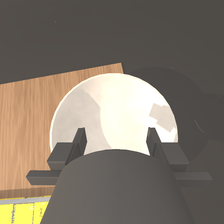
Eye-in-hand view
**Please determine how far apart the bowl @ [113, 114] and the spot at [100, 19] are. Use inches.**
8.8

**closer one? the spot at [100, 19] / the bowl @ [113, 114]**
bowl @ [113, 114]

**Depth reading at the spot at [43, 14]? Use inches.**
11.2

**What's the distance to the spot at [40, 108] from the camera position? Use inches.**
8.8

